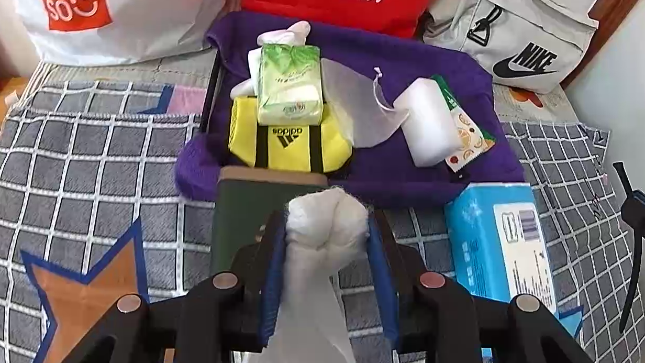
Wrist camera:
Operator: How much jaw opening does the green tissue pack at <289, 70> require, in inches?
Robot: A grasp on the green tissue pack at <289, 70> requires a jaw opening of about 2.1 in.
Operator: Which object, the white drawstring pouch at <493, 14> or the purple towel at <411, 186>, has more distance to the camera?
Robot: Of the white drawstring pouch at <493, 14> and the purple towel at <411, 186>, the more remote from the camera is the white drawstring pouch.
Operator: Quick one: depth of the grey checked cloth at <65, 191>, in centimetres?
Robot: In this image, the depth of the grey checked cloth at <65, 191> is roughly 21.9 cm.
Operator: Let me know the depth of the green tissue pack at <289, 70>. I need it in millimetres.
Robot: Along the camera's viewing axis, the green tissue pack at <289, 70> is 275 mm out.
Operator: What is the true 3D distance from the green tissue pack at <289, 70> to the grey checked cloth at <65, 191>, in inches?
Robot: Taking depth into account, the green tissue pack at <289, 70> and the grey checked cloth at <65, 191> are 9.4 in apart.
